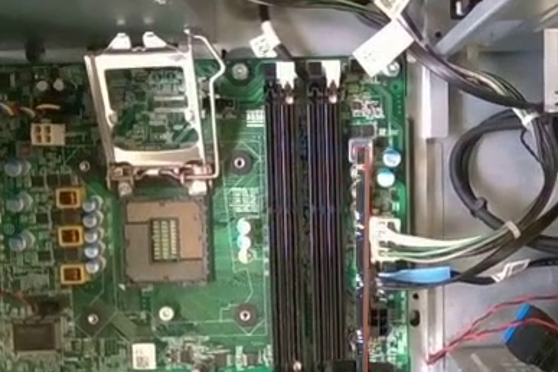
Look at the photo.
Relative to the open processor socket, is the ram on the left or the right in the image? right
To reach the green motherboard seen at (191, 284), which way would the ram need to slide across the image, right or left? left
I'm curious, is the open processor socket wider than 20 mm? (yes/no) yes
